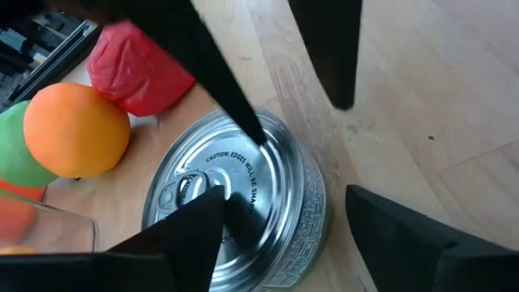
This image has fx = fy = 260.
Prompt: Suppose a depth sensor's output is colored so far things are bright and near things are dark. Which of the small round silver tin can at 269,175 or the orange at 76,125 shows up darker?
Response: the small round silver tin can

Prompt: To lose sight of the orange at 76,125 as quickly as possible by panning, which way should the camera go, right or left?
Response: right

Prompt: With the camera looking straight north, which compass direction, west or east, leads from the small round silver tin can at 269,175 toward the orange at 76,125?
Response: west

